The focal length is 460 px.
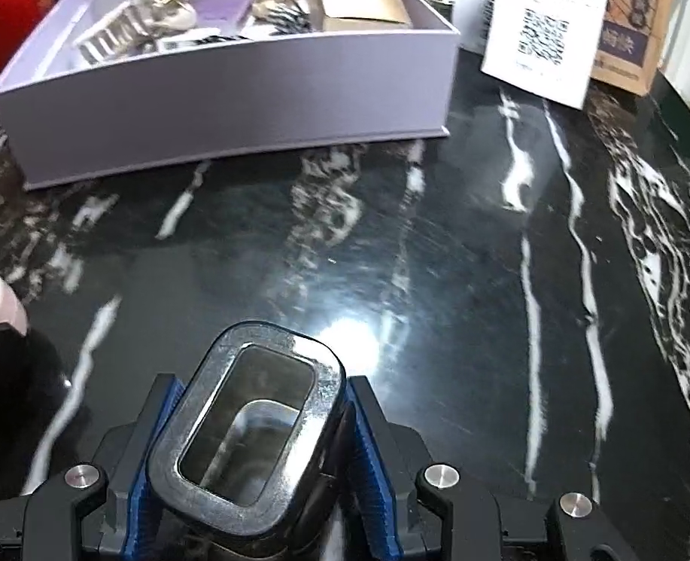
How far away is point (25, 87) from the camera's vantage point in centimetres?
15.3

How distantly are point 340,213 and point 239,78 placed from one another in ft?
0.24

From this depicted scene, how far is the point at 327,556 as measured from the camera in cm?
11.3

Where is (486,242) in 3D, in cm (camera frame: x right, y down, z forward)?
(6.0, -1.6, 18.9)

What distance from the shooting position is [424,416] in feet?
0.46

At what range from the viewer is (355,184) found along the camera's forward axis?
0.20 meters

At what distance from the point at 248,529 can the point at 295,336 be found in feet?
0.13

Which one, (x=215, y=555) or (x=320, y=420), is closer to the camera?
(x=320, y=420)

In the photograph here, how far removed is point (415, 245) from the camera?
0.607 feet

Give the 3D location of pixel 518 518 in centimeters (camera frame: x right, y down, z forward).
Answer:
(3.4, 4.4, 7.5)

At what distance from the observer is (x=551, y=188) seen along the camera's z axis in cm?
21.5

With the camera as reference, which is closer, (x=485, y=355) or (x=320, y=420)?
(x=320, y=420)

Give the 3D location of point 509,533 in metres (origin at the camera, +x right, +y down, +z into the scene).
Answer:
(0.032, 0.045, 0.072)

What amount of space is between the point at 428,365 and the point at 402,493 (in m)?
0.08

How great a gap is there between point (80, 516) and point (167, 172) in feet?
0.57

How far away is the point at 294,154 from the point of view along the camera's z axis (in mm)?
216

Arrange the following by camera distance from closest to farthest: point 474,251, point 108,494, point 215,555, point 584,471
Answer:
1. point 108,494
2. point 215,555
3. point 584,471
4. point 474,251

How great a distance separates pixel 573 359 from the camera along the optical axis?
157 mm

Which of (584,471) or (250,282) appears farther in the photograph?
(250,282)

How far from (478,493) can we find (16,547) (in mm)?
83

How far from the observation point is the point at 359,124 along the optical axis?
21.6 cm

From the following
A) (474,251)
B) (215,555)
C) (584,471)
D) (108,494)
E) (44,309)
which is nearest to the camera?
(108,494)

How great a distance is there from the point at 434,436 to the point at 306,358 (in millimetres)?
66
